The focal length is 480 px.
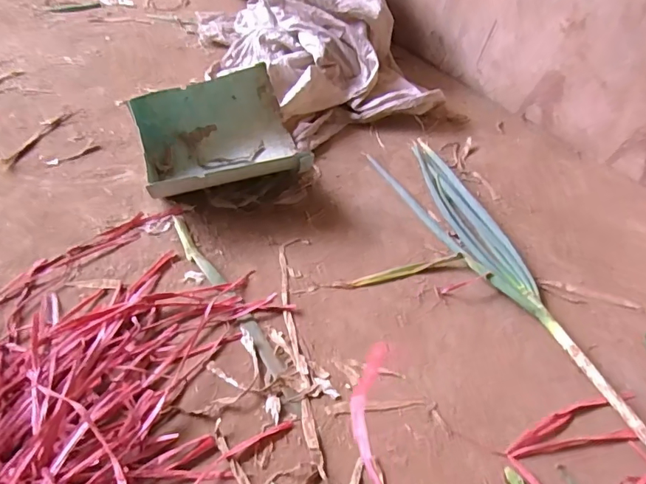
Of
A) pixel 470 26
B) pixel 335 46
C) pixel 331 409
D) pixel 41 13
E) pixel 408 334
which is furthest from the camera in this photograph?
pixel 41 13

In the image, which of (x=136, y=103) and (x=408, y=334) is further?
(x=136, y=103)

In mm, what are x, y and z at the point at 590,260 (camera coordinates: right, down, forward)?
(587, 41, 1056)

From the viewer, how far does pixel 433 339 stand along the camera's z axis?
89.6cm

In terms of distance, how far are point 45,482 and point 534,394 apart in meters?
0.759

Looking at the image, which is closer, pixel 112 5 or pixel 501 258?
pixel 501 258

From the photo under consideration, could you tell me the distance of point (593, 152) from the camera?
4.252ft

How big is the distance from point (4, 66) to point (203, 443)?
1266mm

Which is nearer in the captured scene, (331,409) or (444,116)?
(331,409)

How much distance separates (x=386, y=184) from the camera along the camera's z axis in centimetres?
116.4

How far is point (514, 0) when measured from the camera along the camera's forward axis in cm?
133.9

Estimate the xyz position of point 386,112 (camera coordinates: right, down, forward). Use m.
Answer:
(0.172, -0.350, 1.302)

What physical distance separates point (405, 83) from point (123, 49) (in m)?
0.884

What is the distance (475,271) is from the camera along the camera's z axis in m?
0.988

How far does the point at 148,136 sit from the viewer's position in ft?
3.716

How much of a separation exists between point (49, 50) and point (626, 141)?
166.0 cm

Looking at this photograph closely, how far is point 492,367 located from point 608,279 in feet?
1.209

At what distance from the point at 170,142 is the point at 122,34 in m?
0.656

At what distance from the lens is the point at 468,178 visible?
1.212m

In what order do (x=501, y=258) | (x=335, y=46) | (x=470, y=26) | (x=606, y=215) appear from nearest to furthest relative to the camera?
1. (x=501, y=258)
2. (x=606, y=215)
3. (x=335, y=46)
4. (x=470, y=26)

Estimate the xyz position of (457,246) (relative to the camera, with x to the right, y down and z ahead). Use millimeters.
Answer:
(291, 9, 1042)

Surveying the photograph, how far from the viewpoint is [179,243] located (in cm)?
99.7

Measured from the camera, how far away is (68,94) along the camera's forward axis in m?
1.318
